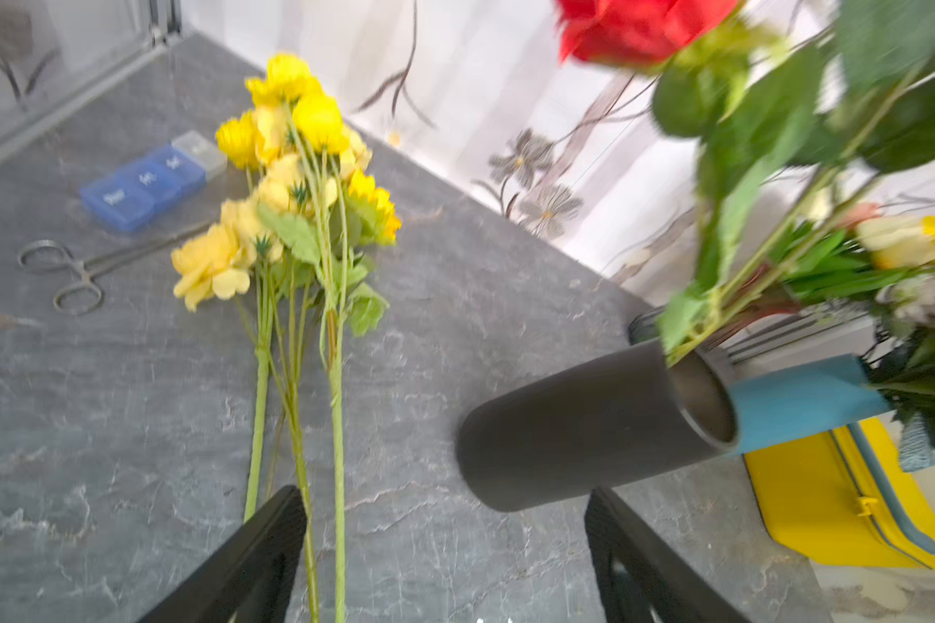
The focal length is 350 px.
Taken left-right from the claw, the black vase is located 109 millimeters to the right.
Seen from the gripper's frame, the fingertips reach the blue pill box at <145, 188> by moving 245 millimeters to the left, 38 millimeters up and 238 millimeters forward.
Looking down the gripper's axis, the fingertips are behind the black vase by 97 millimeters.
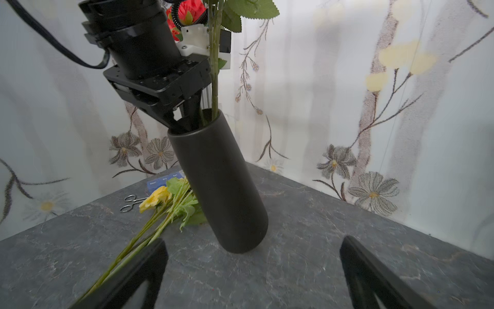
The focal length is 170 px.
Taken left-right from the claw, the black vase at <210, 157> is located 51 millimeters to the left.
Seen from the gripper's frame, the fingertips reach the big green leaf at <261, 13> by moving 13 millimeters to the right, 138 millimeters up and 235 millimeters forward.
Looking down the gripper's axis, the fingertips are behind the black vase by 124 millimeters.
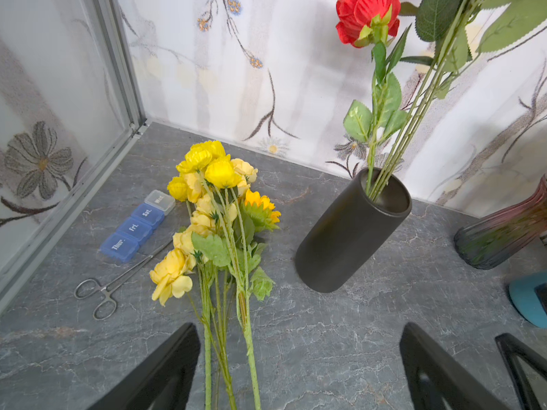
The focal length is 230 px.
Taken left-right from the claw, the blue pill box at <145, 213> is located 236 millimeters to the left.
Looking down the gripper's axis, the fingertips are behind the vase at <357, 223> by 167 millimeters.
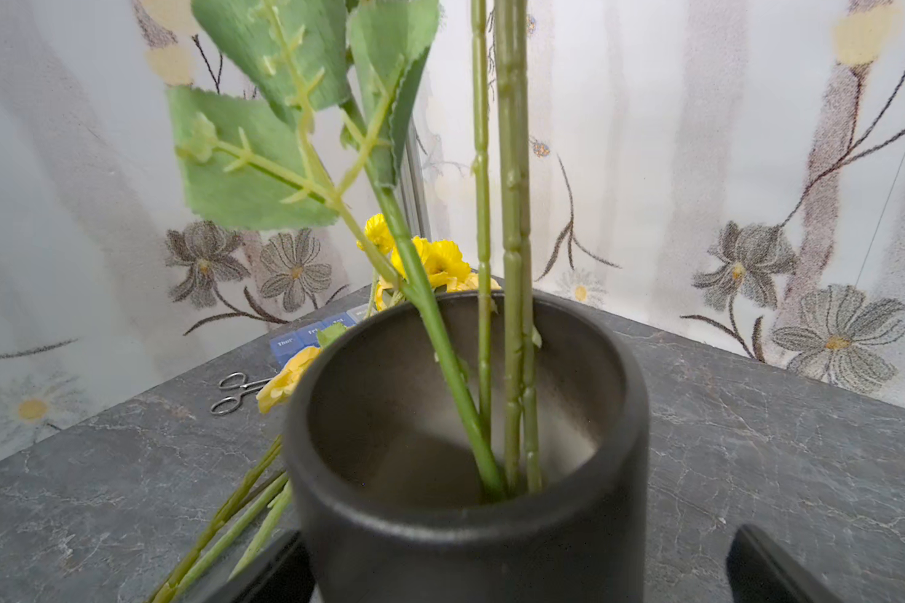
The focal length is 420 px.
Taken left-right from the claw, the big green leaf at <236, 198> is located 72 millimeters to the left.
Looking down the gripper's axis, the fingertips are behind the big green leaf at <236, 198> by 44 millimeters.
